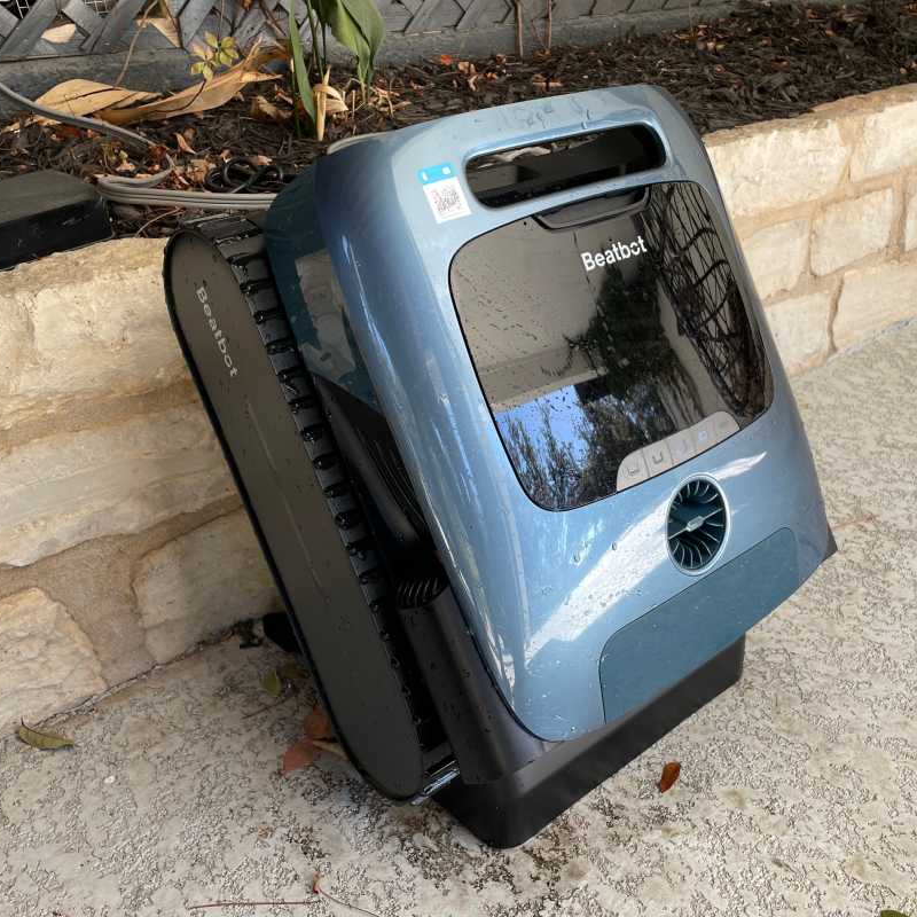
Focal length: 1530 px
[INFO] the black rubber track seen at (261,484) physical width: 67 mm.
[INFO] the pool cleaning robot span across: 434 mm.
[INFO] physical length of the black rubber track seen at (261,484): 390 mm.
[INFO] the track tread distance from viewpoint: 957 mm.
